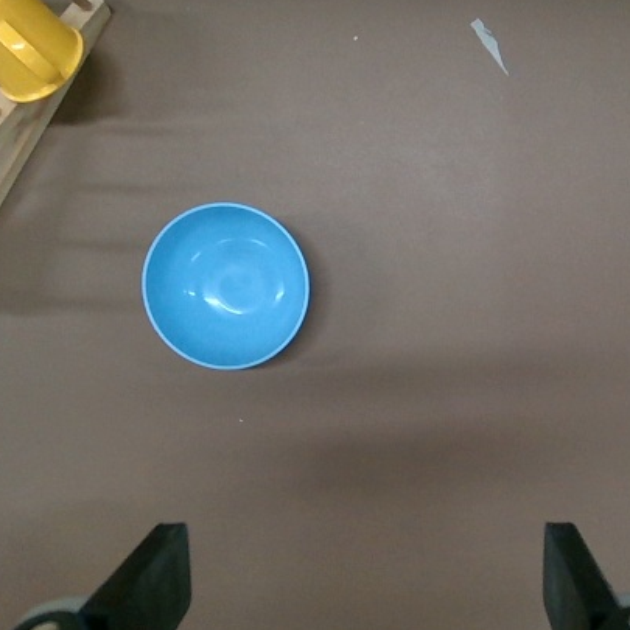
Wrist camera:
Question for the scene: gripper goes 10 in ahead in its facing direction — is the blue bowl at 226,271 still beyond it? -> Yes.
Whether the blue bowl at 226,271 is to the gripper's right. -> No.
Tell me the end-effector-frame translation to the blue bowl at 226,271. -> Left: 5.7 in, up: 2.5 in, forward: 14.2 in.
